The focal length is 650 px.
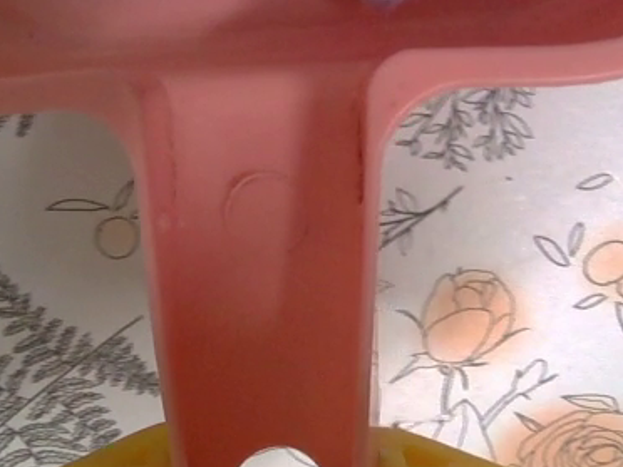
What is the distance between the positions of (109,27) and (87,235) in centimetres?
3.9

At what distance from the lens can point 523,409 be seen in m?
0.125

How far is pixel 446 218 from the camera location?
11.5cm

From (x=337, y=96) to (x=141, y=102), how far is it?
0.062 feet

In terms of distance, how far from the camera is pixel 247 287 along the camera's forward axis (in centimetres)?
6.9

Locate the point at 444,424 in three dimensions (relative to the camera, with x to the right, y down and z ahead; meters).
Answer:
(0.025, 0.036, 0.127)

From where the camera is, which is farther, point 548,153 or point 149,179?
point 548,153

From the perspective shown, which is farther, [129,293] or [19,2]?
[129,293]

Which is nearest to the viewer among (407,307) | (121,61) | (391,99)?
(391,99)

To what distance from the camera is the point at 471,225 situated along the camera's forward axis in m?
0.115

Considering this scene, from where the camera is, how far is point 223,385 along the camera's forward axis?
0.072 metres

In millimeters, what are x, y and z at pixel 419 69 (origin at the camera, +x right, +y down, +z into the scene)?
(10, -16, 63)

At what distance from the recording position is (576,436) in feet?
0.415

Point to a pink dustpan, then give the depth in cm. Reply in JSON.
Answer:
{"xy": [262, 4], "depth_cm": 9.9}

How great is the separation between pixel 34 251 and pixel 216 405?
66 mm

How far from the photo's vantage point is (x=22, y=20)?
0.326 feet

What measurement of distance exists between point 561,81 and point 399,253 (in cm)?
5.7

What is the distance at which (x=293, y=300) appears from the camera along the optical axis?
70mm
